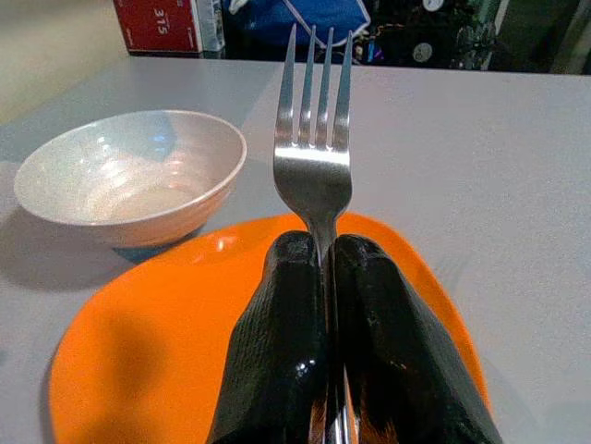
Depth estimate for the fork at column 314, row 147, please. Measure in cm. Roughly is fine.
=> 12
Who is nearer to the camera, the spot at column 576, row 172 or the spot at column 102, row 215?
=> spot at column 102, row 215
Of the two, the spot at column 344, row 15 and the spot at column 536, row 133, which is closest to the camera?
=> spot at column 536, row 133
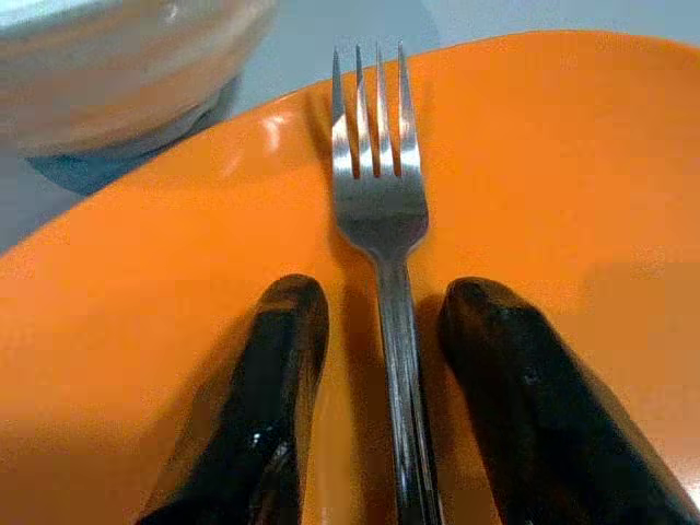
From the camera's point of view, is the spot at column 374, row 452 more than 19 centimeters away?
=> No.
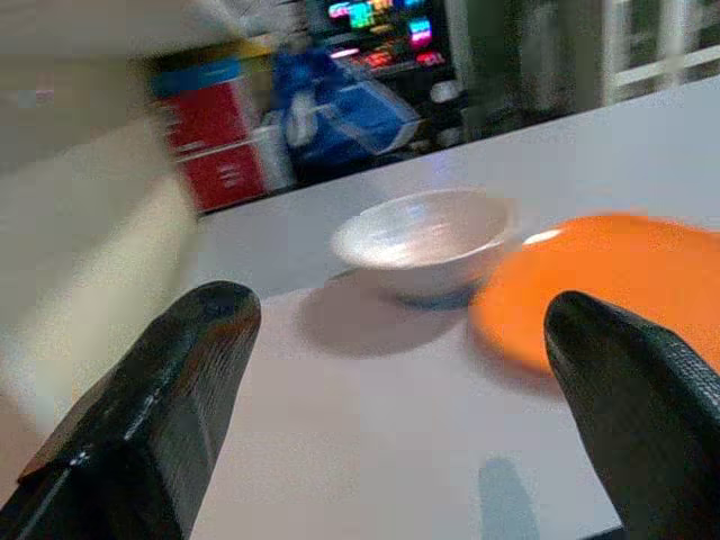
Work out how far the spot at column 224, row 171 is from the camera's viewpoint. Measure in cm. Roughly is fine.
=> 84
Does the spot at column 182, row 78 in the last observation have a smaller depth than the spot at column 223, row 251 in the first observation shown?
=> No.
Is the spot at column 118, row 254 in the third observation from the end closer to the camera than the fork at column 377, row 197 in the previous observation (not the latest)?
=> No.
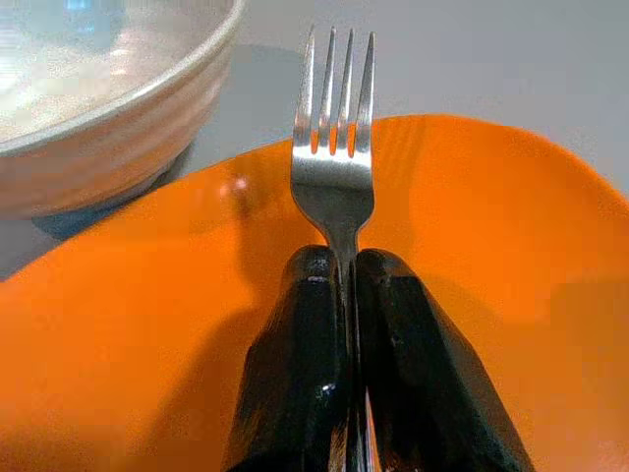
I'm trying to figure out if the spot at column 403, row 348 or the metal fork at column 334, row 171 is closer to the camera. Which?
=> spot at column 403, row 348
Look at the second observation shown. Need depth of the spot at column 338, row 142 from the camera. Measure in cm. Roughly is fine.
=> 13
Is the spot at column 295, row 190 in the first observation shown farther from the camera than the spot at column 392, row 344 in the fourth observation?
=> Yes.
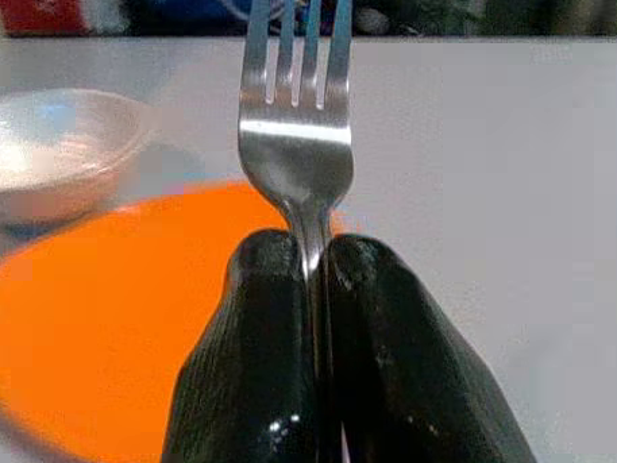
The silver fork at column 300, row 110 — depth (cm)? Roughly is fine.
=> 12
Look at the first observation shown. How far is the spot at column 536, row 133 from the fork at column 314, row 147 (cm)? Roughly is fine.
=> 40
